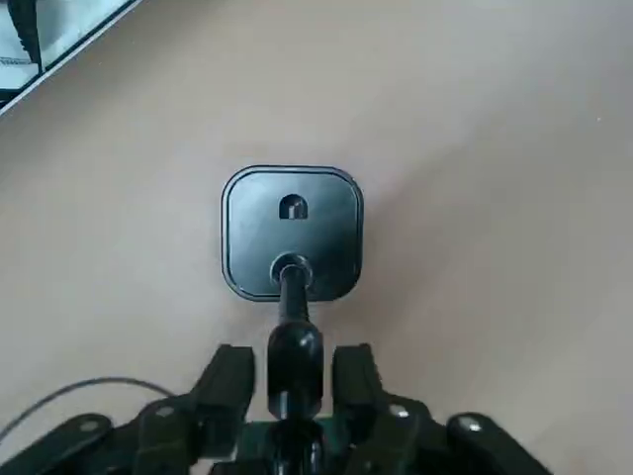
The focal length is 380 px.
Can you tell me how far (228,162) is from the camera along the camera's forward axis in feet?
1.14

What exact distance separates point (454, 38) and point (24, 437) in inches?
21.46

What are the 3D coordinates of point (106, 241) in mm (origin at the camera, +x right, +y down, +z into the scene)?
(-193, 0, 344)

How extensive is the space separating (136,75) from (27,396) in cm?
30.9

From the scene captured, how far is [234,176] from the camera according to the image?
33.2cm

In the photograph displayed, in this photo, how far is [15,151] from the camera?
0.33 m

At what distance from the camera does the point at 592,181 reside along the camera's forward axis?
0.38m

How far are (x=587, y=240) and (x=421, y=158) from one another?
0.19 meters

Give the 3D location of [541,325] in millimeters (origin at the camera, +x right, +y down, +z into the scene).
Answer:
(224, 84, 383)

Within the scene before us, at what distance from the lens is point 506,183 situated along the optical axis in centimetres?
36.9

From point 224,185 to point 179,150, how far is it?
0.05 m

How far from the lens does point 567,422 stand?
1.288 ft

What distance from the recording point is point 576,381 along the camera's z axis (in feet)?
1.28

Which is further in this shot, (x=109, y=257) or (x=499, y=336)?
(x=499, y=336)

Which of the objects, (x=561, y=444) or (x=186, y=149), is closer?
(x=186, y=149)

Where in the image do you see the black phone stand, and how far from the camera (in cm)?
(293, 234), 34.0 cm

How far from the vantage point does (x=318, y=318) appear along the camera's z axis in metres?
0.36
